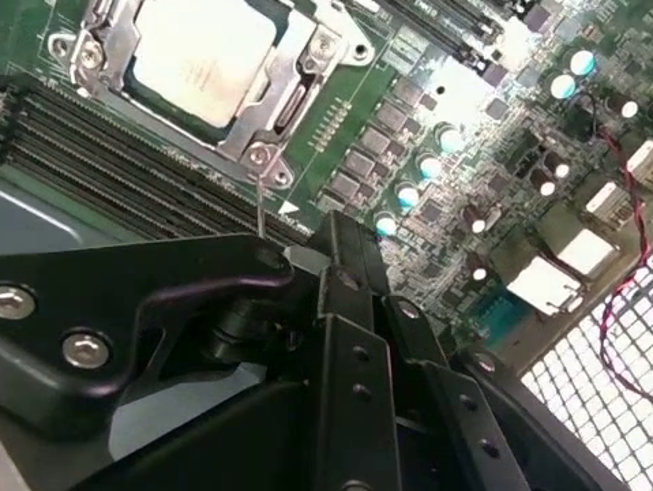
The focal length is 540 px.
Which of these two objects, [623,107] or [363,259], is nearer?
[363,259]

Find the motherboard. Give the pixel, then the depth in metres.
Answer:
(446,98), 0.205 metres

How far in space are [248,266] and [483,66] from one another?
0.402ft

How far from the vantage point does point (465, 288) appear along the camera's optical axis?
240mm

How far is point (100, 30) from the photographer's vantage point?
0.629ft

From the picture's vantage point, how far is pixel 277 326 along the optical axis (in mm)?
110

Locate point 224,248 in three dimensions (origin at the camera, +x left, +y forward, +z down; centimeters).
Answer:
(2.0, 10.5, 0.1)

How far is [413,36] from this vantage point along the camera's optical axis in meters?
0.20

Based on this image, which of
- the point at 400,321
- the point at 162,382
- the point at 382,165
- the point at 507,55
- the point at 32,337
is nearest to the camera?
the point at 32,337

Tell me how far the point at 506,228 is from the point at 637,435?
9.5cm

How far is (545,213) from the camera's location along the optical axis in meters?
0.22

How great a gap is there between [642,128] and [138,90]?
187 millimetres

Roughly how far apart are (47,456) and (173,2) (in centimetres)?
16.4

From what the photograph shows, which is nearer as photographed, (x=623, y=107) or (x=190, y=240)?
(x=190, y=240)

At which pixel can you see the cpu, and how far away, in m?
(198, 47), 0.191 m

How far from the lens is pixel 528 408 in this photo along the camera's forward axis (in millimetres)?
106

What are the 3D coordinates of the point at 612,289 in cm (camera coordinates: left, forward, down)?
(-10.3, 19.6, 1.6)

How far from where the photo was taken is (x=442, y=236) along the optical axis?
0.754ft

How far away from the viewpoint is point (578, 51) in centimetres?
19.0
